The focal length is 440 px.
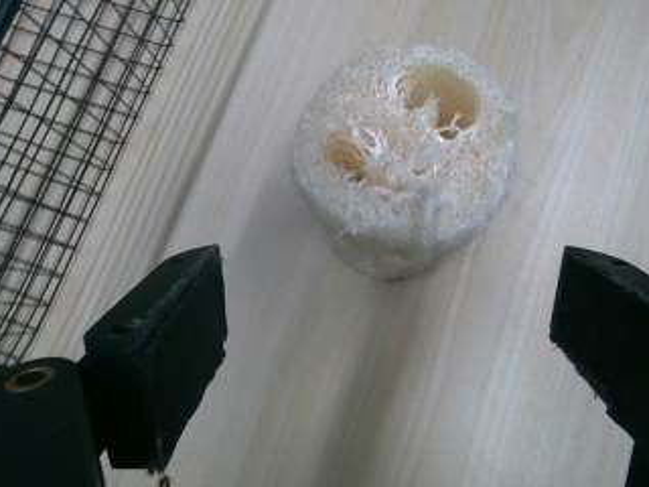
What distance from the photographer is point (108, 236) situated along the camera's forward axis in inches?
7.93

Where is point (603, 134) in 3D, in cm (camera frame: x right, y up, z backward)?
(12.5, 4.9, -19.0)

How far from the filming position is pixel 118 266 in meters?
0.198

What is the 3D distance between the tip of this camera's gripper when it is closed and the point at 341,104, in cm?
4.8

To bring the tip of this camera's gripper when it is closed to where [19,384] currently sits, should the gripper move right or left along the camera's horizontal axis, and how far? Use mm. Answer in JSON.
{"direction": "left", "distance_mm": 59}

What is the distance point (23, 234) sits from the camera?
205mm

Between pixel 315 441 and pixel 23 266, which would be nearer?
pixel 315 441

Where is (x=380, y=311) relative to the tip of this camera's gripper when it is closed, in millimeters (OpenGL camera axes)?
(7, -21, -72)

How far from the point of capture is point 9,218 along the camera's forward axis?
0.207 metres

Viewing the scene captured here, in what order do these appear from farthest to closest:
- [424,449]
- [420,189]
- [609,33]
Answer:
[609,33] > [424,449] > [420,189]

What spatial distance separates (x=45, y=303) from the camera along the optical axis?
198 mm

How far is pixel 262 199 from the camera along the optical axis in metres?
0.198

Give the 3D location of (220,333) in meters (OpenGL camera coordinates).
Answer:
(-0.022, -0.019, -0.095)

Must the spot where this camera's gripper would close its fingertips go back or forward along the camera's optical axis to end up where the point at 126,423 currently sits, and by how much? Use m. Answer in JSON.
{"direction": "back", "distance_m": 0.045}

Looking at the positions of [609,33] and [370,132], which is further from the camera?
[609,33]

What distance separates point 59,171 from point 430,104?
17.6cm

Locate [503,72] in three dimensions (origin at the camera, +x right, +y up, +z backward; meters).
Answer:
(0.083, 0.080, -0.199)

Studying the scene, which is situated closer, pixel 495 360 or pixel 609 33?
pixel 495 360

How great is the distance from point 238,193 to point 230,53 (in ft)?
0.230

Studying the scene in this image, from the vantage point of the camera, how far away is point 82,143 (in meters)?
0.211

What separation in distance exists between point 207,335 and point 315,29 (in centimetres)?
17.3

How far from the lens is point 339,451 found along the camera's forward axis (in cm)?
17.6

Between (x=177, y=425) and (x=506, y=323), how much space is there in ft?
0.474

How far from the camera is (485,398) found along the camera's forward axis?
0.174 m

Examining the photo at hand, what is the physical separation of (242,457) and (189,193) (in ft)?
0.375

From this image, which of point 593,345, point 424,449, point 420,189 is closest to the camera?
point 593,345

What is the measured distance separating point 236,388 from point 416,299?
8.4cm
